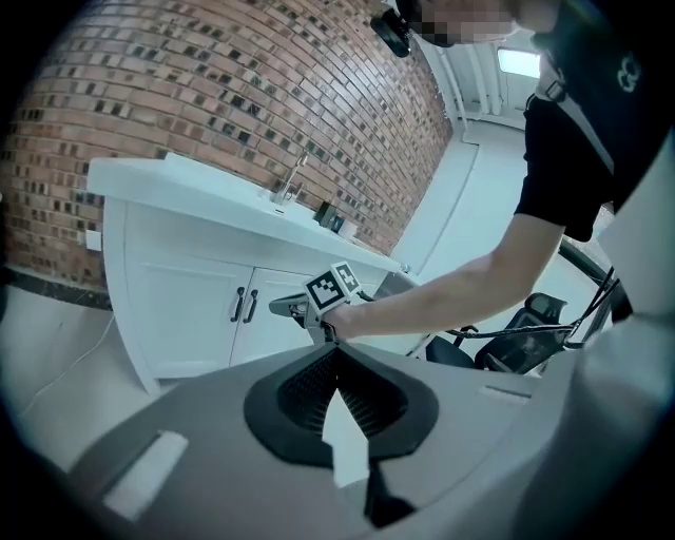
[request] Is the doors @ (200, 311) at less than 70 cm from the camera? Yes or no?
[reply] yes
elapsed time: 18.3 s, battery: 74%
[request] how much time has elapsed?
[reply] 18.3 s have elapsed.
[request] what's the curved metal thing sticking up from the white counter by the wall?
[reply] a faucet
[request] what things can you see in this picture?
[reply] there's a person in a black top, a white cabinet with a sink and faucet, a brick wall, a black office chair, a tagged cube and part of a gripper.
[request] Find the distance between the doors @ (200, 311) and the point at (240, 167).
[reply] 59.8 cm
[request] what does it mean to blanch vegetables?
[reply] boil them briefly, then cool in ice water
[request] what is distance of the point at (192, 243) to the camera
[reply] Looks like 24.8 cm.
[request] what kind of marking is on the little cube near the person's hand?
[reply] black and white square tag patterns
